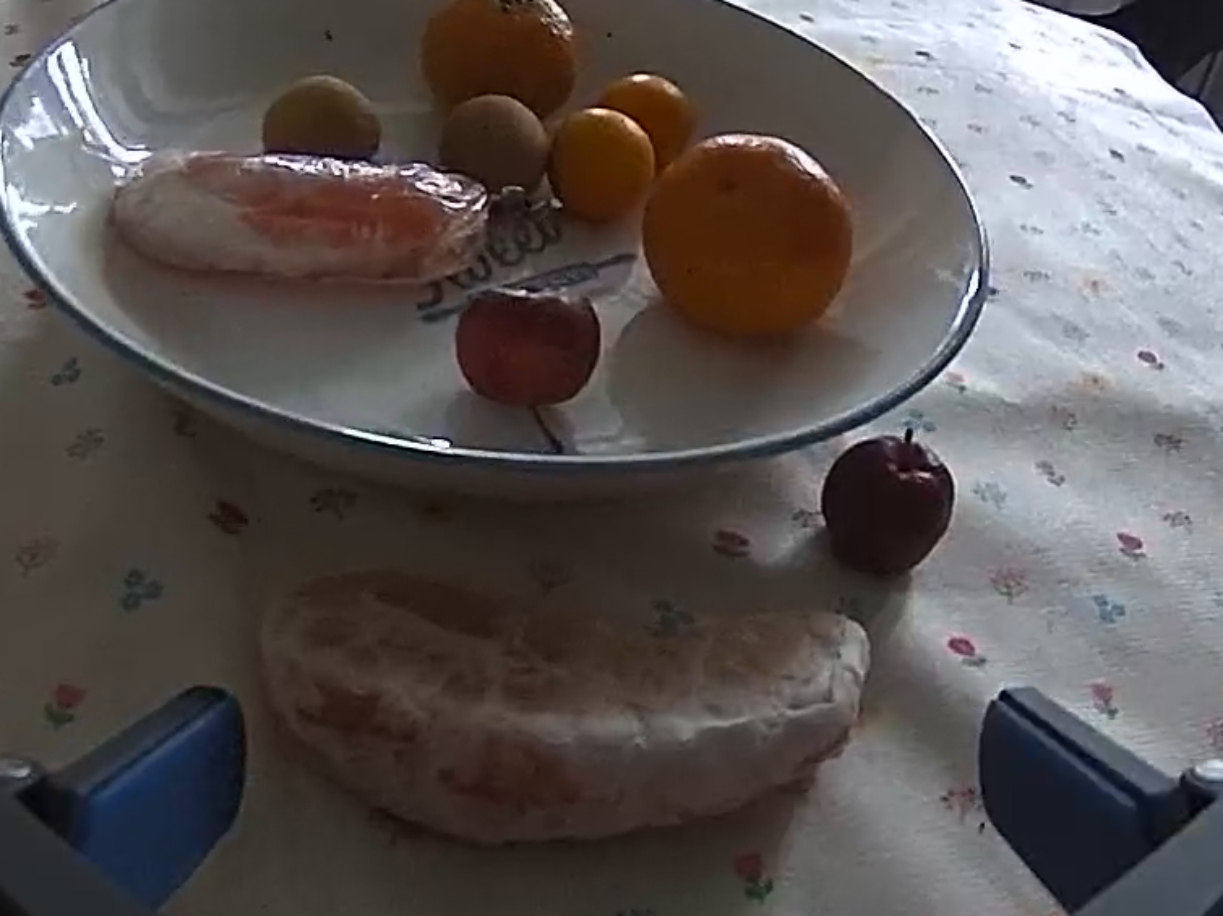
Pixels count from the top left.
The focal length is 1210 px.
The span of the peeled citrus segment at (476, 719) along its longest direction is 81 millimeters.
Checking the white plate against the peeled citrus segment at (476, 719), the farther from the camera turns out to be the white plate.
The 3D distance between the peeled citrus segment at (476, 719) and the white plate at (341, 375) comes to 90 millimeters.
